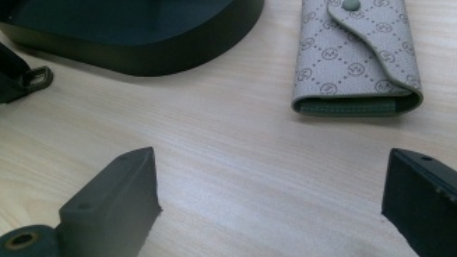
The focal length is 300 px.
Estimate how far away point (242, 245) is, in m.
0.144
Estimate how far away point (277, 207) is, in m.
0.151
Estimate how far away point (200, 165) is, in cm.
17.3
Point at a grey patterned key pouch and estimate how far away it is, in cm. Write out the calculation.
Location: (357, 80)
Edges: (299, 46), (412, 46)
Size in pixels = 412 − 299 = 113 px
Physical size ≈ 6.0 cm
Depth = focal length × physical size / size in pixels = 300 × 6.0 / 113 = 15.9 cm
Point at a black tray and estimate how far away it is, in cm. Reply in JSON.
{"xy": [134, 25], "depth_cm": 26.1}
